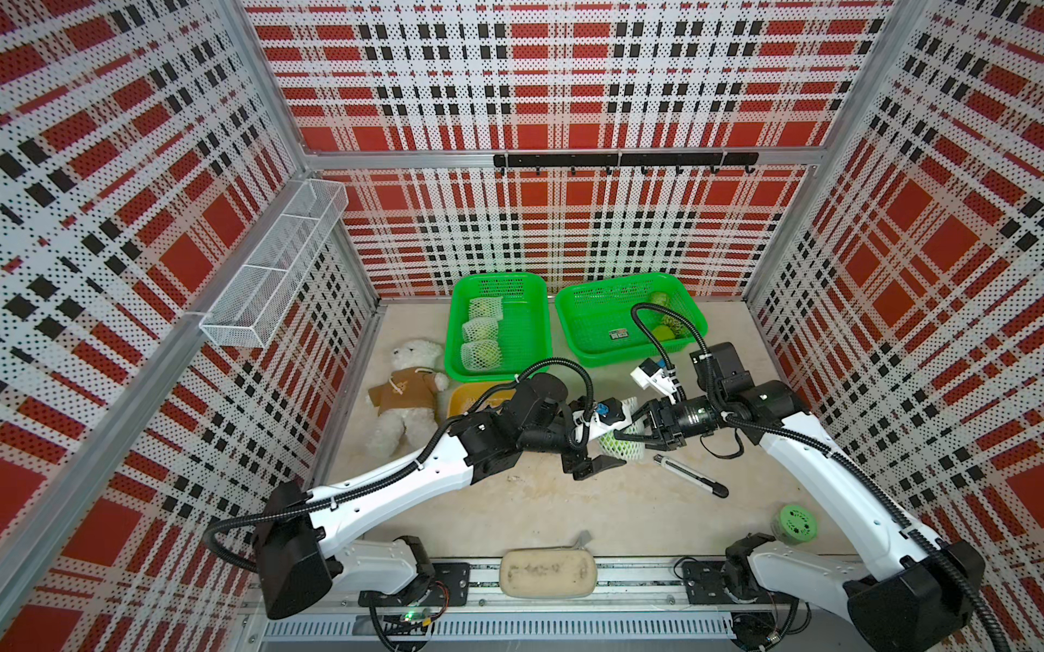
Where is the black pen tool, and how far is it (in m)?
(715, 487), 0.860 m
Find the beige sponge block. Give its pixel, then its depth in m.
(529, 572), 0.726 m
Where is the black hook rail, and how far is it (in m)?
(608, 161), 0.900 m
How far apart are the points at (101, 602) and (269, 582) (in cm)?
30.1
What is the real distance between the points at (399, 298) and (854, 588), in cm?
122.5
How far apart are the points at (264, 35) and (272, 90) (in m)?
0.089
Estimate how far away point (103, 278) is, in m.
0.513
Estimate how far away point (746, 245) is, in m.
1.135
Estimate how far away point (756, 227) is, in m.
1.089
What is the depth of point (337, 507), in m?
0.427
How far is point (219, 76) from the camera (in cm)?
70.1
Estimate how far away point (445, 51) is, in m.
0.764
